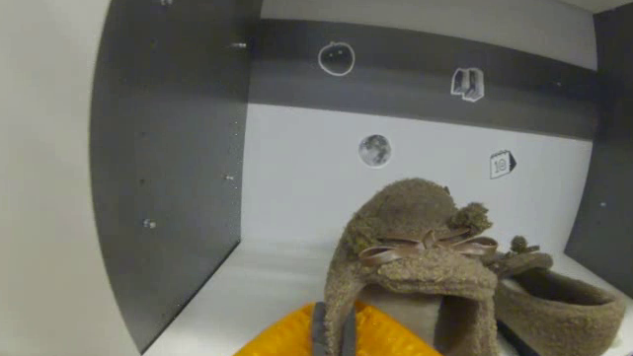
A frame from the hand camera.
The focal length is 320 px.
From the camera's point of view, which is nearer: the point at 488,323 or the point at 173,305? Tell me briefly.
Looks like the point at 488,323.

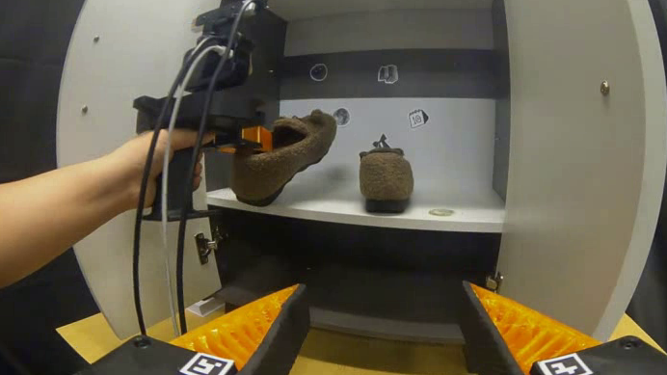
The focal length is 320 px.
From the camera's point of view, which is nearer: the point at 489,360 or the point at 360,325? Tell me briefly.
Looks like the point at 489,360.

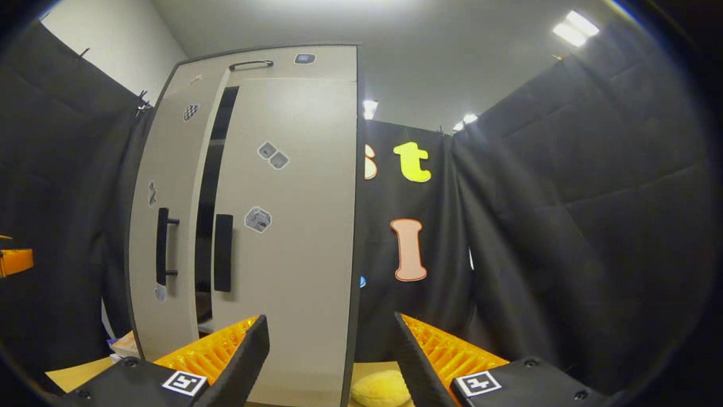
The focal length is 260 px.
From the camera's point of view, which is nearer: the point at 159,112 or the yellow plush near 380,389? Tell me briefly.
Looks like the point at 159,112.

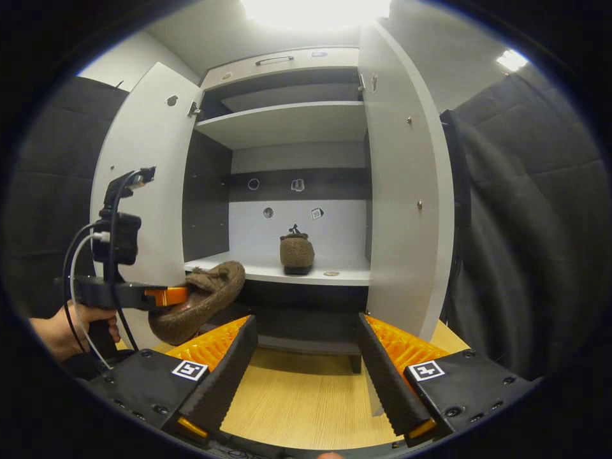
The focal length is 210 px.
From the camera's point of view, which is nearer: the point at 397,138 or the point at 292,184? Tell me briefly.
Looks like the point at 397,138.

